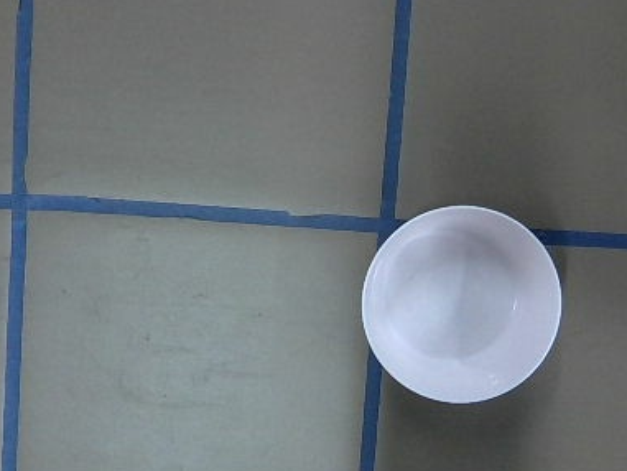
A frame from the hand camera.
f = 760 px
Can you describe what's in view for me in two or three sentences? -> A round white bowl sits on a flat greyish-beige surface, seen from above. Strips of blue tape divide the surface into large squares, and the bowl covers part of the tape near one crossing. The bowl looks empty, and there are some faint scuff marks on the surface to the left.
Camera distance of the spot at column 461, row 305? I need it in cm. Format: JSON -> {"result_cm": 49.6}
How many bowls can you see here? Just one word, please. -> One
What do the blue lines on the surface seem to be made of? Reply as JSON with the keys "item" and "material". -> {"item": "blue lines", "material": "adhesive tape"}
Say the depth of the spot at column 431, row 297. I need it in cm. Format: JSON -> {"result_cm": 49.6}
